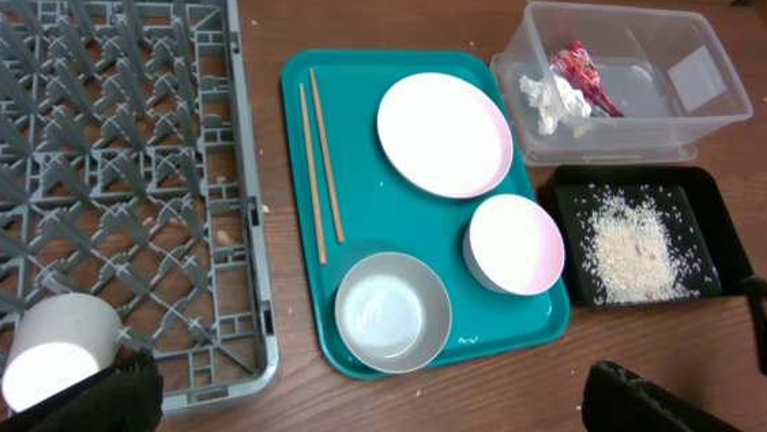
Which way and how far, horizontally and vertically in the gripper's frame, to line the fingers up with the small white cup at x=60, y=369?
It's 21.7 cm to the left and 15.4 cm down.
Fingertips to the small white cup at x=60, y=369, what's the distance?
I estimate 30.8 cm.
